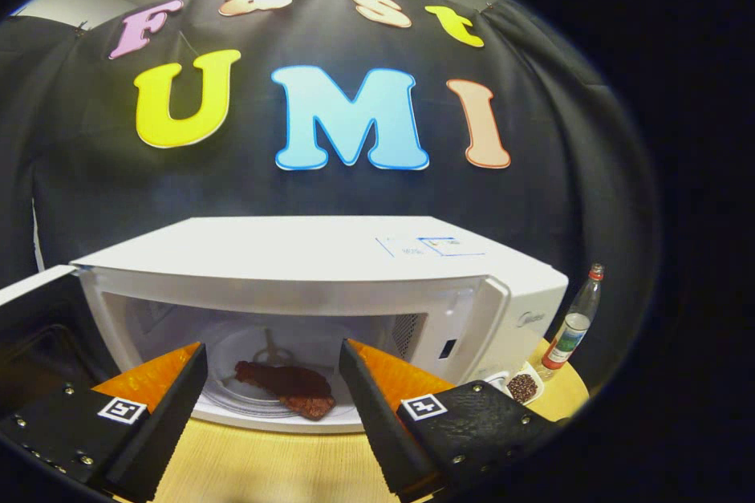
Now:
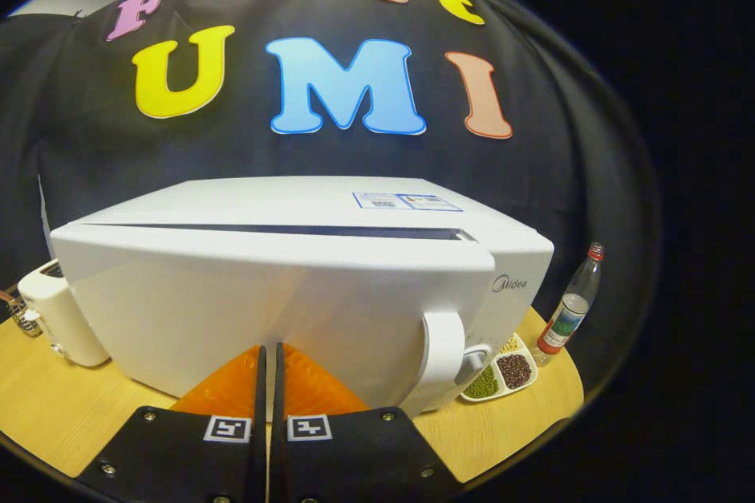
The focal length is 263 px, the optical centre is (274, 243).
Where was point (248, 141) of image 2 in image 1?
[251, 176]
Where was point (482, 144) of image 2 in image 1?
[482, 175]
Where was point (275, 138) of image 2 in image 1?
[280, 174]
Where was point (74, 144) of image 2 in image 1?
[70, 168]
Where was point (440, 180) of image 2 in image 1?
[443, 214]
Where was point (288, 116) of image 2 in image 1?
[293, 151]
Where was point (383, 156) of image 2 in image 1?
[388, 192]
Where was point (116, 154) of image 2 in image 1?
[114, 182]
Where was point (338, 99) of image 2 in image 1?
[344, 133]
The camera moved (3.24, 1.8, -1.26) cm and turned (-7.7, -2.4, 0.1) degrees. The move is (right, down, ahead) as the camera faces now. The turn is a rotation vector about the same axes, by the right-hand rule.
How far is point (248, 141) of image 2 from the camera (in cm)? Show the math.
Match in image 1: (251, 176)
Lens distortion: too large to triangulate
Depth by eye ≈ 56.2 cm
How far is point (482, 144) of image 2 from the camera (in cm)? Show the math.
Match in image 1: (482, 175)
Lens distortion: too large to triangulate
Depth by eye ≈ 43.0 cm
